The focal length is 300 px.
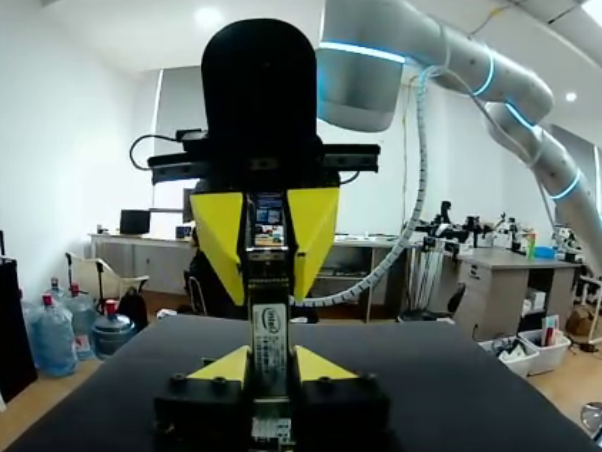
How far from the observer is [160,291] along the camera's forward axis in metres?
2.98

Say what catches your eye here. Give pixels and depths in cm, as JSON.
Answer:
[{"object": "optical module", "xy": [267, 322], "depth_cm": 10.0}]

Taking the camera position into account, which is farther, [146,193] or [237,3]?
[146,193]

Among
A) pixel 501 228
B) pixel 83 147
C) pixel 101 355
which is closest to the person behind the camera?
pixel 101 355

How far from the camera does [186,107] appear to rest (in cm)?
289.1

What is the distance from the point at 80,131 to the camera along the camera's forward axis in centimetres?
199.0

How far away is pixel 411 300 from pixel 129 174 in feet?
10.38

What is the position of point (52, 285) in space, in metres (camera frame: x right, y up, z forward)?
(-1.716, -0.408, 1.524)

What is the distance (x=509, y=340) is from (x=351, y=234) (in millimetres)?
1748

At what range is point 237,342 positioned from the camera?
1.702 feet

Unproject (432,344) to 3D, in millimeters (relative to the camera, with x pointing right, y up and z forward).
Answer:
(269, -232, 527)

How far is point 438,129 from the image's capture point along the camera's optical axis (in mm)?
2877

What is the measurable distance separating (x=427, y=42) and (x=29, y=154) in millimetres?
2342

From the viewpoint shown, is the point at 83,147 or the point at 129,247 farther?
the point at 129,247

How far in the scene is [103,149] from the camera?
2.38 metres

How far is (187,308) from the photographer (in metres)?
2.67

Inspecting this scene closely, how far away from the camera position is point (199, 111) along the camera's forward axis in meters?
2.90

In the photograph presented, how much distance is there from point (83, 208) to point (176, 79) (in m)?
1.76
